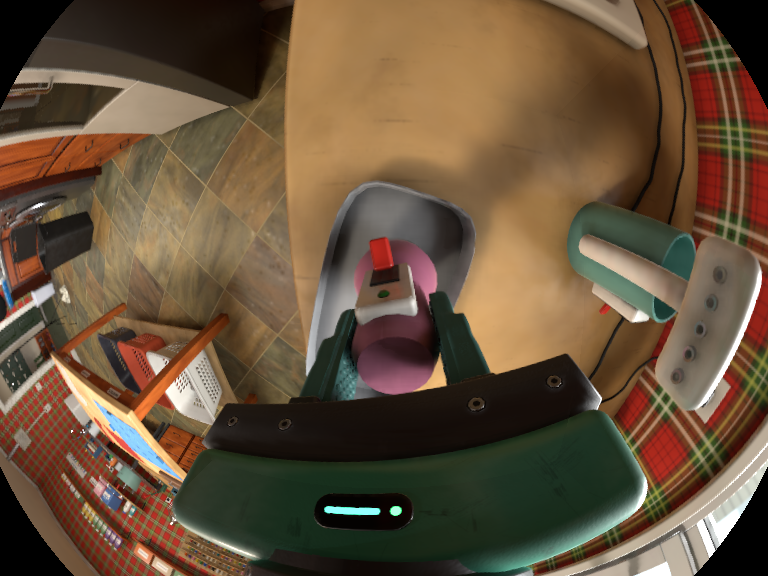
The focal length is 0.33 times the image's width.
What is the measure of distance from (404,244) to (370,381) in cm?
10.7

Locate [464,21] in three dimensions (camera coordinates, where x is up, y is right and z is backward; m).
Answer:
(0.274, 0.083, -0.149)

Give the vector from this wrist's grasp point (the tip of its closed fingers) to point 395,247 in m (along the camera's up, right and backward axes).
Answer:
(0.045, 0.001, -0.030)

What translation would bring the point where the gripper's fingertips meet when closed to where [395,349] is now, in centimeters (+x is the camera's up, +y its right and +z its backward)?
(-0.9, -0.2, 4.8)

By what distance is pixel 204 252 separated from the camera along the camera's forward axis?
3.981ft

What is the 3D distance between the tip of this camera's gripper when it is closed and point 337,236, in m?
0.127

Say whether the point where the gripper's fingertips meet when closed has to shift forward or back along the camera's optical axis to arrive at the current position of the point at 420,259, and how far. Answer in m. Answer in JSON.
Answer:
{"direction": "forward", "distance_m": 0.028}

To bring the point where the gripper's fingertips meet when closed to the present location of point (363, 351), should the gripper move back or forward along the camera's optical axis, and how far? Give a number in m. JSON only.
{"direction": "back", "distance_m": 0.047}

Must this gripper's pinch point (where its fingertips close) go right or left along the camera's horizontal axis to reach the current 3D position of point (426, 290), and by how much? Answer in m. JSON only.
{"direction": "right", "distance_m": 0.022}

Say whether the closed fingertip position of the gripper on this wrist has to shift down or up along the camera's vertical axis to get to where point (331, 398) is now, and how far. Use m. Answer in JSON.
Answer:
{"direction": "down", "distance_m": 0.024}

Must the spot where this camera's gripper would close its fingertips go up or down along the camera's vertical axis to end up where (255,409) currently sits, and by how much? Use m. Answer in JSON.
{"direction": "down", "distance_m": 0.022}

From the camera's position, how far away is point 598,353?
29.9 centimetres

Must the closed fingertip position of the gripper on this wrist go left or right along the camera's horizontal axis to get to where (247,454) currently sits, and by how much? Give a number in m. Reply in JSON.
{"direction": "left", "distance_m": 0.044}

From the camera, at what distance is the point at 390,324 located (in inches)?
4.18

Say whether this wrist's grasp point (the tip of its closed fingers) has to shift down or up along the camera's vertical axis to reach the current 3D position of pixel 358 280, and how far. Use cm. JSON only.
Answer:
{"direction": "up", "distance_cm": 2.2}

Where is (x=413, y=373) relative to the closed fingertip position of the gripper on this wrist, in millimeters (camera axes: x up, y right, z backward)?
(-22, 6, 43)

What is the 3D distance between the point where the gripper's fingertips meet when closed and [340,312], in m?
0.142

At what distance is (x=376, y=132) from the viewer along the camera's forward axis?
20.8 cm

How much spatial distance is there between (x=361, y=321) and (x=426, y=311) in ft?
0.113

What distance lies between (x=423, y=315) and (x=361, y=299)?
30 millimetres
